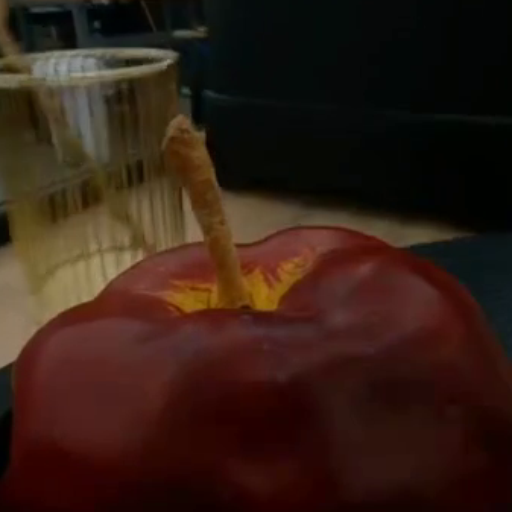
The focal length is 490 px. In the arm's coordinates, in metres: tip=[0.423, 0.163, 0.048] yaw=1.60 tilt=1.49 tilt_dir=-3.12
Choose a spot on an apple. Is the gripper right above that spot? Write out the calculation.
Apple: at (269, 394)
Spot straight below the gripper: (259, 490)
Gap right in the image: about -0.004 m
Gap up in the image: about -0.045 m (as if seen from straight overhead; perspective puts the point's pixel above the landing spot)
Image right, in the arm's axes = (cos(yaw), sin(yaw)) = (cos(1.60), sin(1.60)) = (-0.029, 1.000)
Image up, in the arm's axes = (-sin(yaw), cos(yaw)) = (-1.000, -0.029)
Move = gap right * image right + gap up * image up = -0.004 * (-0.029, 1.000) + (-0.045) * (-1.000, -0.029) = (0.045, -0.003) m
Target = tip + move = (0.423, 0.163) + (0.045, -0.003) = (0.468, 0.160) m
Distance to move = sqrt(0.045^2 + (-0.003)^2) = 0.045 m
Lined up (within 0.02 m)? 0.045 >= 0.02, so no
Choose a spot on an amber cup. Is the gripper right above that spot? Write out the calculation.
Amber cup: at (81, 173)
Spot straight below the gripper: (259, 490)
Gap right in the image: about -0.061 m
Gap up in the image: about 0.089 m
Image right, in the arm's axes = (cos(yaw), sin(yaw)) = (cos(1.60), sin(1.60)) = (-0.029, 1.000)
Image up, in the arm's axes = (-sin(yaw), cos(yaw)) = (-1.000, -0.029)
Move = gap right * image right + gap up * image up = -0.061 * (-0.029, 1.000) + 0.089 * (-1.000, -0.029) = (-0.087, -0.064) m
Target = tip + move = (0.423, 0.163) + (-0.087, -0.064) = (0.336, 0.099) m
Distance to move = sqrt((-0.087)^2 + (-0.064)^2) = 0.108 m
Lined up (within 0.02 m)? 0.108 >= 0.02, so no
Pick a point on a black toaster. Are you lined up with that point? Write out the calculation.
Black toaster: at (398, 99)
Spot straight below the gripper: (259, 490)
Gap right in the image: about 0.088 m
Gap up in the image: about 0.190 m
Image right, in the arm's axes = (cos(yaw), sin(yaw)) = (cos(1.60), sin(1.60)) = (-0.029, 1.000)
Image up, in the arm's axes = (-sin(yaw), cos(yaw)) = (-1.000, -0.029)
Move = gap right * image right + gap up * image up = 0.088 * (-0.029, 1.000) + 0.190 * (-1.000, -0.029) = (-0.193, 0.082) m
Target = tip + move = (0.423, 0.163) + (-0.193, 0.082) = (0.230, 0.245) m
Distance to move = sqrt((-0.193)^2 + 0.082^2) = 0.210 m
Lined up (within 0.02 m)? 0.210 >= 0.02, so no
